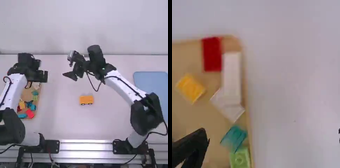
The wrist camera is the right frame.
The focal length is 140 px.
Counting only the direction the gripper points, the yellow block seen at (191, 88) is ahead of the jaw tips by 15.5 centimeters.
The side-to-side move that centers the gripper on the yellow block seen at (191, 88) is 15.4 centimeters left.
